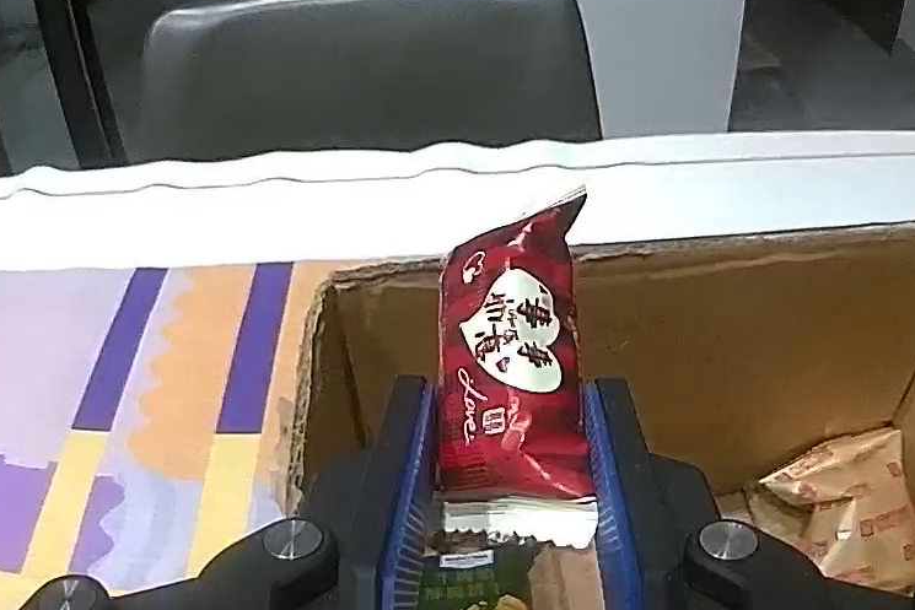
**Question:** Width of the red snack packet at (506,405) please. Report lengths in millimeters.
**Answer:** roughly 22 mm

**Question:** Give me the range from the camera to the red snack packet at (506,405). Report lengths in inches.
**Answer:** Roughly 4.3 in.

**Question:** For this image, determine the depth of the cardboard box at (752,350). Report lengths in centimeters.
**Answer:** 25.6 cm.

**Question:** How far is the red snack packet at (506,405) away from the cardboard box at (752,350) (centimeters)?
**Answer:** Straight line: 17.1 cm.

